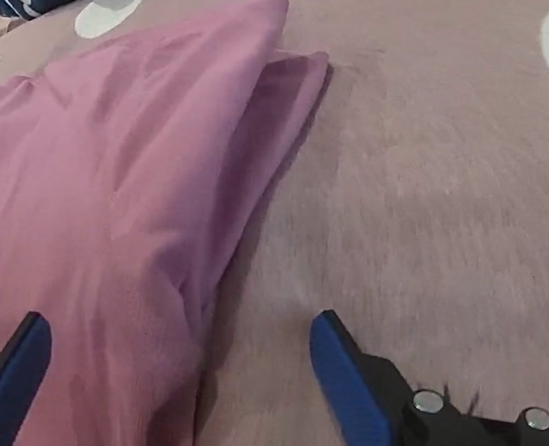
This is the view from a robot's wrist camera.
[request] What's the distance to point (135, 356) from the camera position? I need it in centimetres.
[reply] 11.1 centimetres, roughly.
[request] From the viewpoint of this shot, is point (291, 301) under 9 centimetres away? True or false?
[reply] False
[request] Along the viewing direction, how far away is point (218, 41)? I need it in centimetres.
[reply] Maybe 16.2 centimetres.
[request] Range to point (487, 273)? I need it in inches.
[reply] Roughly 4.2 inches from the viewpoint.
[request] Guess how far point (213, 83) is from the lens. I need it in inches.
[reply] The depth is 5.7 inches.
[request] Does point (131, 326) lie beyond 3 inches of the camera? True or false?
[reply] True
